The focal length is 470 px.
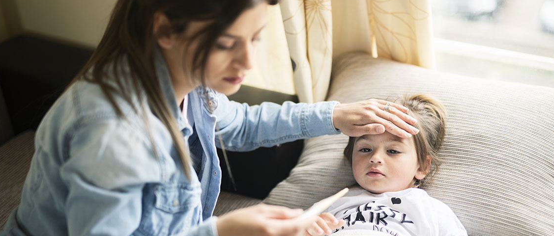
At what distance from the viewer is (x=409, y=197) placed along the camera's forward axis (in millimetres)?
1128

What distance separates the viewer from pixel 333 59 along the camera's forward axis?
65.2 inches

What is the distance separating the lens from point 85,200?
0.70 meters

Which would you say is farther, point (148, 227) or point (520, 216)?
point (520, 216)

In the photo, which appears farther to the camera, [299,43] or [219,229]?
[299,43]

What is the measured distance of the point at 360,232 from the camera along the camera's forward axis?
1.06m

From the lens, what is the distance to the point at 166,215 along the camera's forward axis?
82 cm

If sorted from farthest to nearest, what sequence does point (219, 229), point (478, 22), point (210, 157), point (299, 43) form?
point (478, 22), point (299, 43), point (210, 157), point (219, 229)

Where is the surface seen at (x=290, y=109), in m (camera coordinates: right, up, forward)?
(0.03, 0.02, 1.17)

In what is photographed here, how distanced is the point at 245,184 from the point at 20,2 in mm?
1239

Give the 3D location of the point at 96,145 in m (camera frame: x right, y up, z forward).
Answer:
(-0.26, -0.04, 0.69)

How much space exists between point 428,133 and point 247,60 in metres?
0.62

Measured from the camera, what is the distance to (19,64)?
167cm

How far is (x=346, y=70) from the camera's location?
1.50 m

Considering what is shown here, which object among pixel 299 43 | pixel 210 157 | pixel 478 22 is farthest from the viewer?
pixel 478 22

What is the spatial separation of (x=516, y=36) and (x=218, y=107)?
3.59 ft

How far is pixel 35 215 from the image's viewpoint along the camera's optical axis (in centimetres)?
84

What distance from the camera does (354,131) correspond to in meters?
1.07

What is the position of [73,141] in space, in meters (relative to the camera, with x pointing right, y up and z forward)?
(-0.31, -0.04, 0.72)

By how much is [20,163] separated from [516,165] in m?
1.45

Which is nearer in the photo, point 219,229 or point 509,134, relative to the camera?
point 219,229

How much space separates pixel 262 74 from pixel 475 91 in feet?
2.24

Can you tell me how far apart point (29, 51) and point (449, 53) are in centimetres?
158
